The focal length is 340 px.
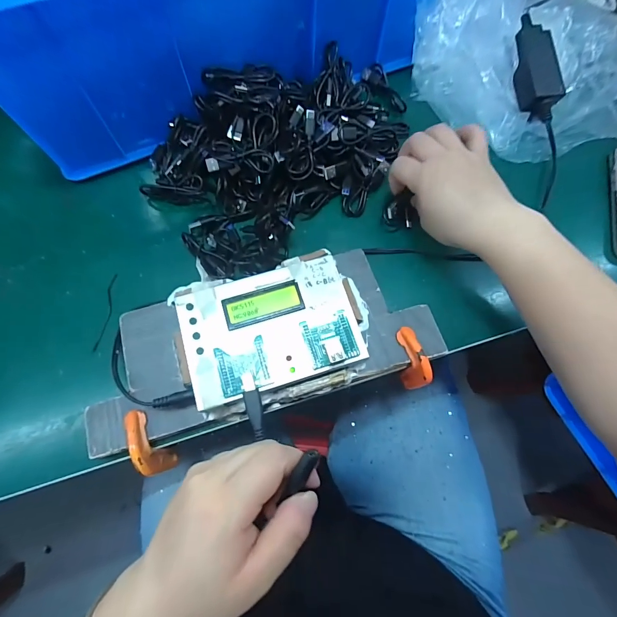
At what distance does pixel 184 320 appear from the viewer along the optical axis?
0.930ft

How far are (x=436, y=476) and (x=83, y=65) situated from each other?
0.550 meters

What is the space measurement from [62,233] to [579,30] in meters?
0.647

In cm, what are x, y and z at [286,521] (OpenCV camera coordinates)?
(-1.2, 11.9, 19.2)

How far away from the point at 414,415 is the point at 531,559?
0.721m

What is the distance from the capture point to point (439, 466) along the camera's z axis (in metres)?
0.418

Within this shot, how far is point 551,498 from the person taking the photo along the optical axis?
892 millimetres

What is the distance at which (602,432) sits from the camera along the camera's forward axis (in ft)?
0.843

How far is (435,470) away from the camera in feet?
1.361

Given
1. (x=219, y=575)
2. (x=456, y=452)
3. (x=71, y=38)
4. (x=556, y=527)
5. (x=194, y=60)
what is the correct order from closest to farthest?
(x=219, y=575)
(x=71, y=38)
(x=194, y=60)
(x=456, y=452)
(x=556, y=527)

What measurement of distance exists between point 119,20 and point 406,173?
0.909 feet

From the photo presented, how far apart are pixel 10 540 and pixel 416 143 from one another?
1.249 meters

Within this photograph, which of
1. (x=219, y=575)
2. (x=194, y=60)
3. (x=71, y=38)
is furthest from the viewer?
(x=194, y=60)

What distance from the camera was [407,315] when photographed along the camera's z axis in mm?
319

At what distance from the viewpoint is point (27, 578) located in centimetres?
87.4

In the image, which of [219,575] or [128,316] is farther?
[128,316]

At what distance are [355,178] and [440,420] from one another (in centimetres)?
32.9

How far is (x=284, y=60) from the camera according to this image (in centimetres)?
36.7

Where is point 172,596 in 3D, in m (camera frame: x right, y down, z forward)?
(-0.069, 0.146, 0.173)

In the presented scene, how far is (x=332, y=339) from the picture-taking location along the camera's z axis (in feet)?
0.909

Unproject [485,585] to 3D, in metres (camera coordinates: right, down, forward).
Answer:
(0.190, 0.297, 0.367)

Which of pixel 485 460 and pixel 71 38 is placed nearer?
pixel 71 38

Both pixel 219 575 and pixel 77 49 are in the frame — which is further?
pixel 77 49
